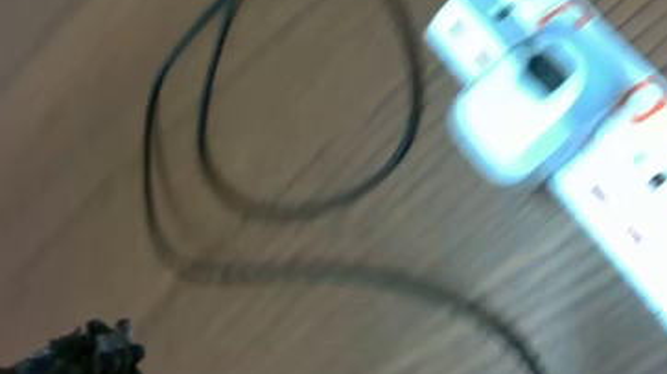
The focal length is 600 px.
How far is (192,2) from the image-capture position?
0.436 metres

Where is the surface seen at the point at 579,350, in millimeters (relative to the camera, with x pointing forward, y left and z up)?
(263, -111, -74)

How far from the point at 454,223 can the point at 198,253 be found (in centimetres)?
17.1

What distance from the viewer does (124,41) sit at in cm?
46.7

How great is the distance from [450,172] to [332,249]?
0.081 metres

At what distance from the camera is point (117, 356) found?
0.316 ft

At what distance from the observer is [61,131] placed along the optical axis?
48.8 cm

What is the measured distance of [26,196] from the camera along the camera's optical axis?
0.496 meters

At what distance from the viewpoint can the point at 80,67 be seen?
19.29 inches

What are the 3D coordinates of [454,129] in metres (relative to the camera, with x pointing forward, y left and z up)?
(0.312, -0.065, 0.030)

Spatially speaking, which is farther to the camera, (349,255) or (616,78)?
(349,255)

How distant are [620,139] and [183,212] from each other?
0.904 ft

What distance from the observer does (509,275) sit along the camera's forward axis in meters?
0.285

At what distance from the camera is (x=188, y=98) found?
16.60 inches

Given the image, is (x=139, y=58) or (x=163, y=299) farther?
(x=139, y=58)

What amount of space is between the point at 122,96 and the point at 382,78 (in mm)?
214

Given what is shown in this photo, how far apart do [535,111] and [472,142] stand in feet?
0.098

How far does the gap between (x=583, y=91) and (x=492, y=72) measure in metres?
0.040

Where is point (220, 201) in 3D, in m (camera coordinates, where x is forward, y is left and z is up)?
(0.391, 0.069, -0.008)

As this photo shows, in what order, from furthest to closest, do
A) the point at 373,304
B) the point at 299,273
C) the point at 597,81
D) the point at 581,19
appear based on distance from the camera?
1. the point at 299,273
2. the point at 373,304
3. the point at 581,19
4. the point at 597,81

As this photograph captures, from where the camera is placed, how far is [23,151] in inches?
20.08

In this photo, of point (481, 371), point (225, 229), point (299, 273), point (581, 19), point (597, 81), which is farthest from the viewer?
point (225, 229)

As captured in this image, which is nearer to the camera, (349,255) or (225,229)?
(349,255)
